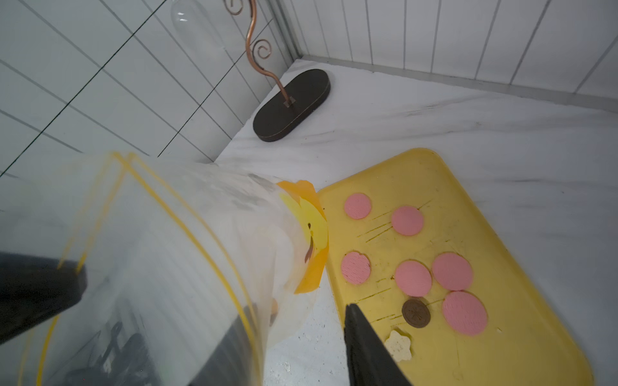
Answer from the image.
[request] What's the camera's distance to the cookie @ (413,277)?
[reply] 29.0 centimeters.
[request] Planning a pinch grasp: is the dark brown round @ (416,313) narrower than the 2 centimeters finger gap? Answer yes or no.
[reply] No.
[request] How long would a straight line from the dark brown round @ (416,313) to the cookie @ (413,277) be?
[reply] 4.0 centimeters.
